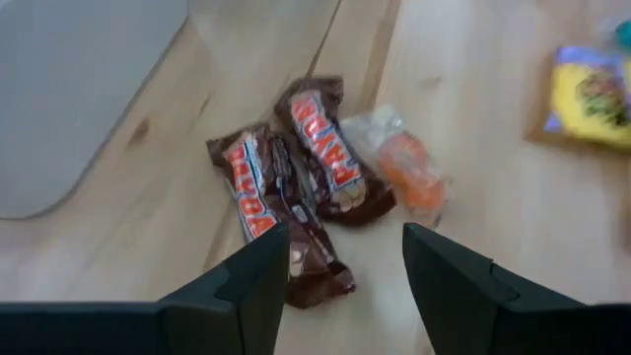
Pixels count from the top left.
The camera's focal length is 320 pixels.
hand lined up w/ the dark brown-red candy bar at <248, 153> to within 3 cm? (yes/no) No
Say the depth of the dark brown-red candy bar at <248, 153>. (Unit: cm) No need to be exact. Around 15 cm
